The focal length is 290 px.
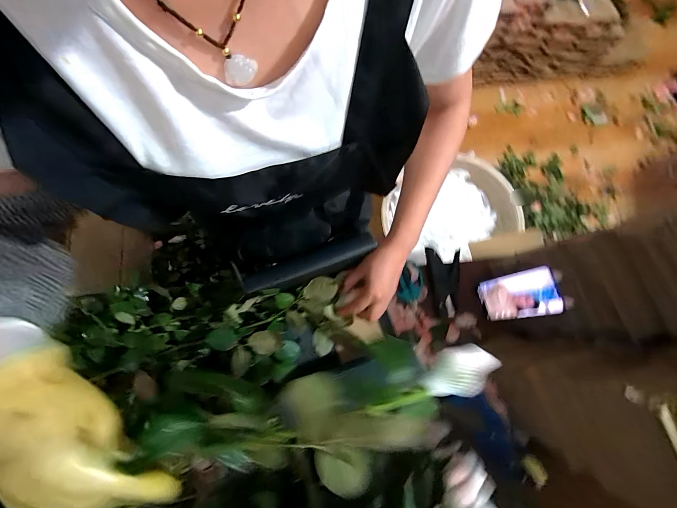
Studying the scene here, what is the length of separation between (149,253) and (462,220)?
4.926ft

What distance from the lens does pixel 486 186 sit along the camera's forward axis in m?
1.337

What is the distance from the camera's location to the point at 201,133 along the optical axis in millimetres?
216

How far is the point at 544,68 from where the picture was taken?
164.5cm

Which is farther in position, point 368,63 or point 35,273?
point 35,273

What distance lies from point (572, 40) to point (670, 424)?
6.340 ft

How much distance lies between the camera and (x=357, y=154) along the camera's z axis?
26.3 cm

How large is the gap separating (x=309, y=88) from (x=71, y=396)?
30.6 centimetres

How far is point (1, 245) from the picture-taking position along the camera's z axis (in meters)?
0.272

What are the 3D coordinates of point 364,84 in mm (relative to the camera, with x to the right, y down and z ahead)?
(20, -135, 232)

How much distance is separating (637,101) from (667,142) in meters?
0.307

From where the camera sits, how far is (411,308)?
2.030ft

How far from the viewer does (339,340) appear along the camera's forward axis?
1.652ft

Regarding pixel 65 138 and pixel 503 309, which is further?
pixel 503 309

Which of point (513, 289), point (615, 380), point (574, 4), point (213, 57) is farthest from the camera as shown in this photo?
point (574, 4)

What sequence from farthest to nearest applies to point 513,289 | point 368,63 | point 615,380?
point 513,289 > point 615,380 > point 368,63

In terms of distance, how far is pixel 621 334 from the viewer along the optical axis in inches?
16.18

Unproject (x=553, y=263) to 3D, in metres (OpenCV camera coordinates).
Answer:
(0.362, 0.016, 0.493)

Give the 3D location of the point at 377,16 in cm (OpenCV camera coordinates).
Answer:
(2.7, -16.4, 20.2)

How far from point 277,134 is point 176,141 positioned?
75mm

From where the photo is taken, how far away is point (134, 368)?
0.430 meters

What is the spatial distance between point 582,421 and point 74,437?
1.846ft

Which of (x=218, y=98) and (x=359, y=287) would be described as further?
(x=359, y=287)
